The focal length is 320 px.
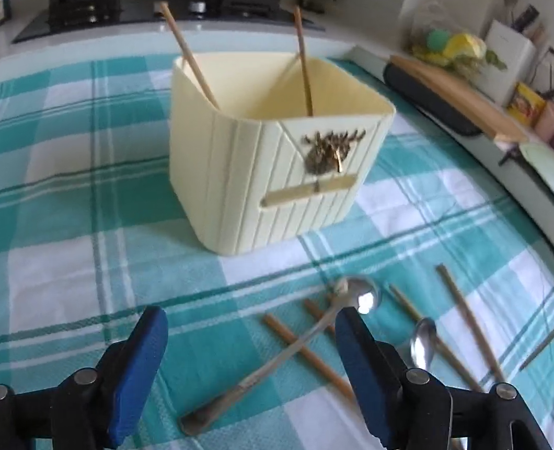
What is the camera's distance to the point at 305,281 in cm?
26.3

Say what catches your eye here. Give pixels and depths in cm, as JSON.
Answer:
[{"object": "green-checked cloth", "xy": [17, 250], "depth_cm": 21.0}, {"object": "large spoon", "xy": [357, 294], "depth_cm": 25.8}, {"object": "smaller spoon", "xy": [422, 344], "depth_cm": 22.7}, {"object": "cream utensil box", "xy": [278, 161], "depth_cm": 20.6}, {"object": "chopstick", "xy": [315, 362], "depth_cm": 21.4}]

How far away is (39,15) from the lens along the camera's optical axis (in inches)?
22.14

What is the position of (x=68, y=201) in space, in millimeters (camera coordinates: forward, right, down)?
(260, -196, -23)

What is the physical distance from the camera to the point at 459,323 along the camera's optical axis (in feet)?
0.878

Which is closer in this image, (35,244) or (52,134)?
(35,244)

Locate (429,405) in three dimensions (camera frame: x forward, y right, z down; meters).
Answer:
(0.064, 0.038, 0.043)

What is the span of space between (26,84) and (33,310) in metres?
0.442

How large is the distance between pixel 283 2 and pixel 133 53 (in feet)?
2.706

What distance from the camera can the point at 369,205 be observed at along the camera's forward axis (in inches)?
13.96

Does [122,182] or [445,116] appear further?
[445,116]

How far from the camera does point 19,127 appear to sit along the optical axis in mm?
320

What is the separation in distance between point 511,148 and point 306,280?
0.508 metres

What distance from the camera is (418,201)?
38.5 cm

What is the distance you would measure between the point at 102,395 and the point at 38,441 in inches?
5.98

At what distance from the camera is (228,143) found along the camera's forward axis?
187 millimetres

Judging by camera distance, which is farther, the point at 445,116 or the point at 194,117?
the point at 445,116

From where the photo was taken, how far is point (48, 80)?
0.405 m
